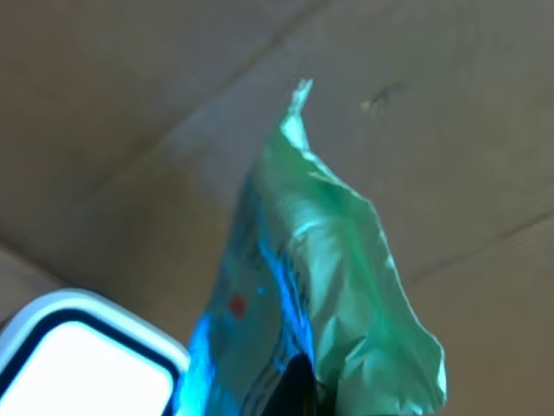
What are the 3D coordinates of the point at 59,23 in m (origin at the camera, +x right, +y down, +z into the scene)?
(-0.091, -0.078, 0.217)

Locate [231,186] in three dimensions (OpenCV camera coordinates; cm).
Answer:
(-2.2, -1.1, 25.0)

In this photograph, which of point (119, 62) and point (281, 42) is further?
point (119, 62)

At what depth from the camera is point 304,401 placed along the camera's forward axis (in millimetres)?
77

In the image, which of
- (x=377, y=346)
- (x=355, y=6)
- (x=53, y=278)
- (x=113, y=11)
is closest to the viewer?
(x=377, y=346)

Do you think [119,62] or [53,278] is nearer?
[119,62]

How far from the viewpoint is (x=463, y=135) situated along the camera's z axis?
8.04 inches

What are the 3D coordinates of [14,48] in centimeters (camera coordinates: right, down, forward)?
(-11.5, -7.1, 22.9)

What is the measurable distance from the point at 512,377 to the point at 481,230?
12.9 cm

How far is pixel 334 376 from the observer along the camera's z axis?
0.081 metres

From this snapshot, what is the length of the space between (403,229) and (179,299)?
0.497ft

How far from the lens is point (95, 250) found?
0.301m

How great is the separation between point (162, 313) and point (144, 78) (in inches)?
6.45

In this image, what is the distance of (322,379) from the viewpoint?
8.2 cm

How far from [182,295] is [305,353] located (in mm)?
232

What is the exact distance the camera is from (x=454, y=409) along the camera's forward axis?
33.4cm

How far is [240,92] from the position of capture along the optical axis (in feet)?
0.710

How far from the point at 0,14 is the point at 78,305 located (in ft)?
0.420

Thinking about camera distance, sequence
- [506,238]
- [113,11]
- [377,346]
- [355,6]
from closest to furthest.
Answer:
[377,346]
[355,6]
[113,11]
[506,238]

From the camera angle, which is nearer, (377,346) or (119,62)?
(377,346)

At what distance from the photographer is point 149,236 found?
285 millimetres

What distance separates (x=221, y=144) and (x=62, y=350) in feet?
0.359

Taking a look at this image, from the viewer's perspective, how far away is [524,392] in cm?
30.6
